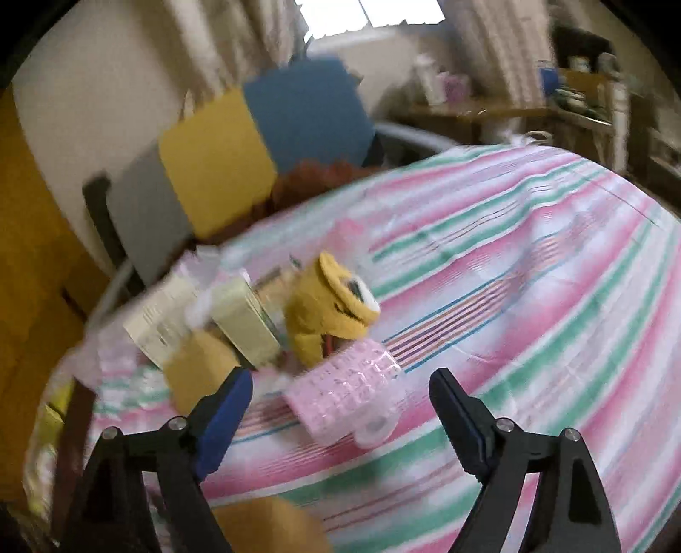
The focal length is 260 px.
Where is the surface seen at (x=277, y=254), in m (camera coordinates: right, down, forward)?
(-0.079, -0.055, 0.329)

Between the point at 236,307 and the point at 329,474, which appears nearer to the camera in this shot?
the point at 329,474

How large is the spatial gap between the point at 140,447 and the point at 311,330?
124 mm

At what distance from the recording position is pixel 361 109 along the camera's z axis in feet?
2.414

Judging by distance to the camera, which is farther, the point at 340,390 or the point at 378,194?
the point at 378,194

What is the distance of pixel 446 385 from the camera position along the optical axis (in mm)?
93

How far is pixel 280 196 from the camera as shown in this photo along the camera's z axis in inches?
18.22

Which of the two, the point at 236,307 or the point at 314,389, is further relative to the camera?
the point at 236,307

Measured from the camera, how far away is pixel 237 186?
2.643ft

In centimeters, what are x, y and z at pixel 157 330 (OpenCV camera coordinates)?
(-19.6, 3.6, 23.3)

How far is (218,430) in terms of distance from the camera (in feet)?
0.246

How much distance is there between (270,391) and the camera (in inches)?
7.55

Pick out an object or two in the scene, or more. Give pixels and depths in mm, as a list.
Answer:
- yellow plush toy (328, 306): 162 mm
- cream box (245, 323): 180 mm

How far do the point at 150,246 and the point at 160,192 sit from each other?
22.8cm

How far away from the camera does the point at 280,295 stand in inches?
9.91

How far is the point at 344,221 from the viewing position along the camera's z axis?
0.214m

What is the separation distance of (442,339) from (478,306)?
0.140ft

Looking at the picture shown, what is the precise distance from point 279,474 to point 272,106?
96.5 cm
